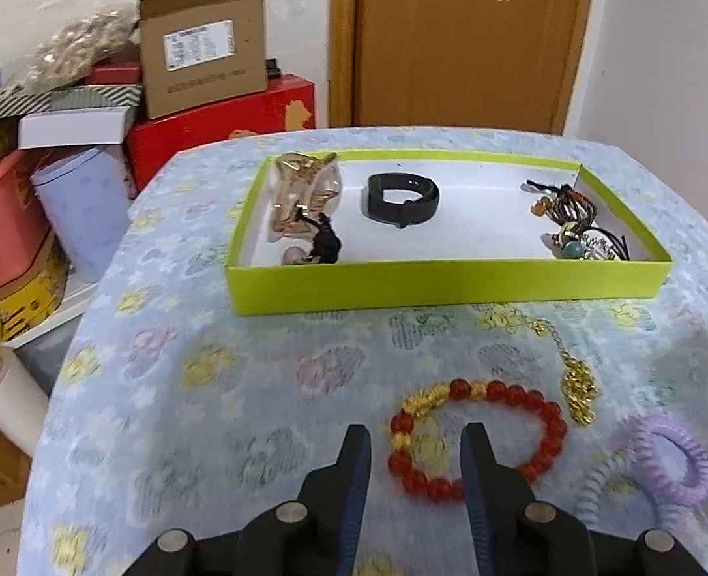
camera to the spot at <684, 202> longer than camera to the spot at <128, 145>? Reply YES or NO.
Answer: NO
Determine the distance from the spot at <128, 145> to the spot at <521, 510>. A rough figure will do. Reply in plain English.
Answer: The estimated distance from the spot at <521, 510> to the spot at <128, 145> is 83 centimeters.
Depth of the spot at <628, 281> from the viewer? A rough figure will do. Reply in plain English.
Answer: From where the picture was taken, the spot at <628, 281> is about 21 centimeters away.
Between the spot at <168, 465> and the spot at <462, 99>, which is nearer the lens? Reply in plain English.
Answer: Of the spot at <462, 99> and the spot at <168, 465>, the shallower in depth is the spot at <168, 465>.
